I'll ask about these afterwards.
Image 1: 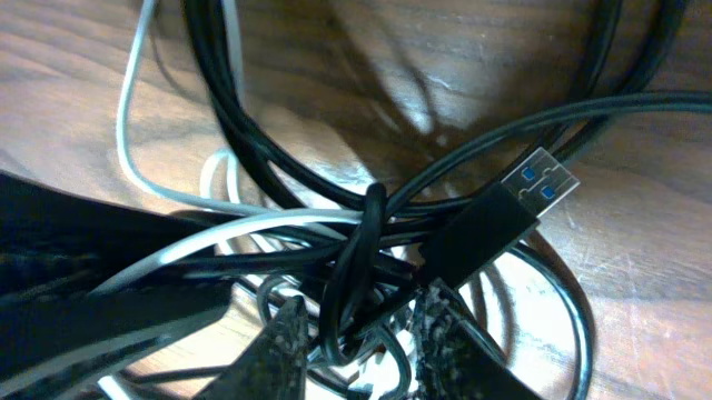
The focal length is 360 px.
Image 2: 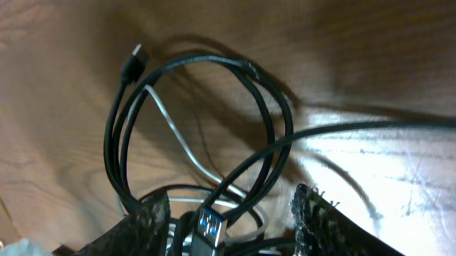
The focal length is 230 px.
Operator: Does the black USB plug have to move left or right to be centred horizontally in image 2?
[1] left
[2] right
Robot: [2]
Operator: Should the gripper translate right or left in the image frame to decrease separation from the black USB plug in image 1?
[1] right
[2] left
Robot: [1]
